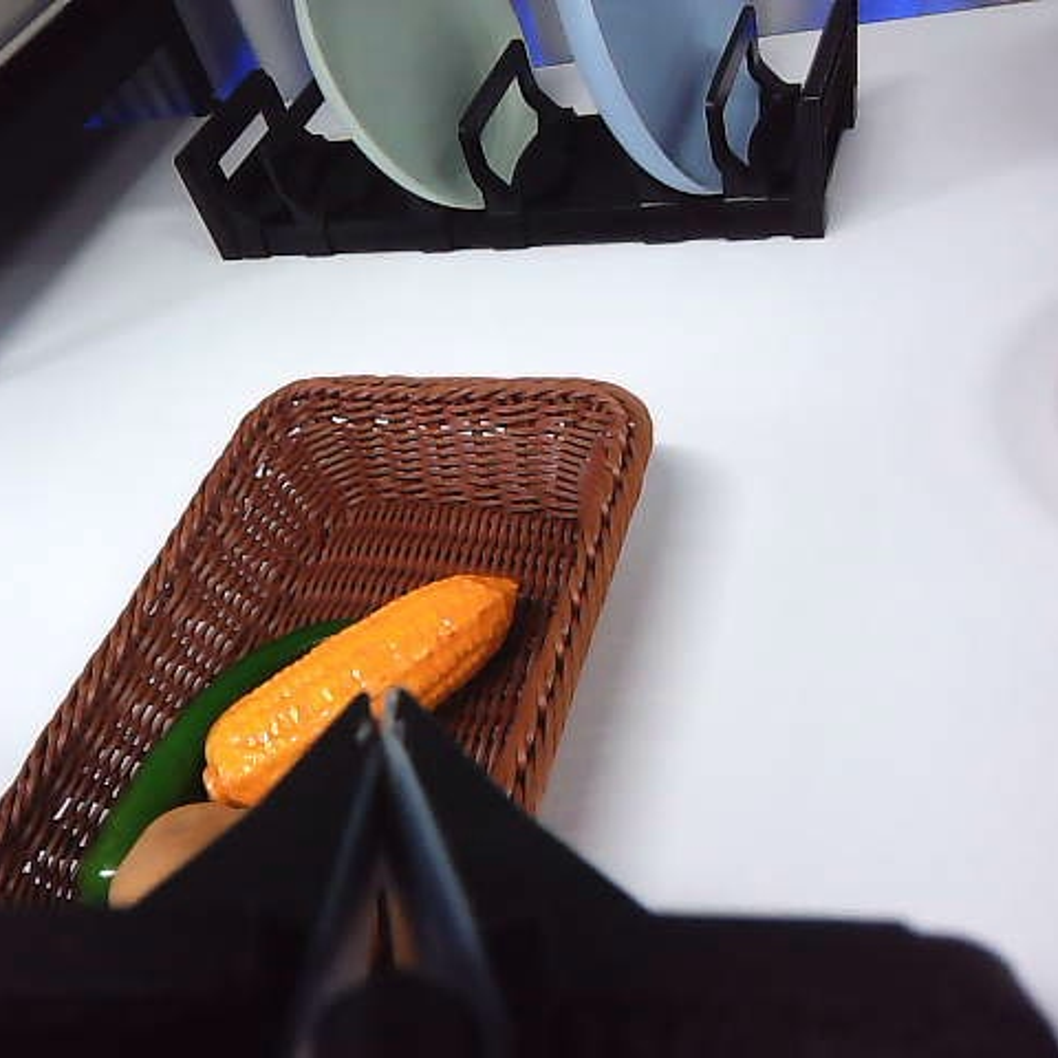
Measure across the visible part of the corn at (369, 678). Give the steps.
Real span ≈ 13.3 cm
Edge pixels: (205, 773), (515, 596)
Apparent span = √((515 − 205)² + (773 − 596)²) = 357 px
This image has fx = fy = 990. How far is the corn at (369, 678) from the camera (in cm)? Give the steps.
Depth = focal length × real span ÷ apparent span = 990 × 13.3 ÷ 357 = 36.9 cm
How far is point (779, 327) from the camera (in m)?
0.500
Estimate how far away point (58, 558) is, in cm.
55.1
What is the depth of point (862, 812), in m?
0.333
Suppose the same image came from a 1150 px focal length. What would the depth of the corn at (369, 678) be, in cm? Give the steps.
Depth = focal length × real span ÷ apparent span = 1150 × 13.3 ÷ 357 = 42.8 cm
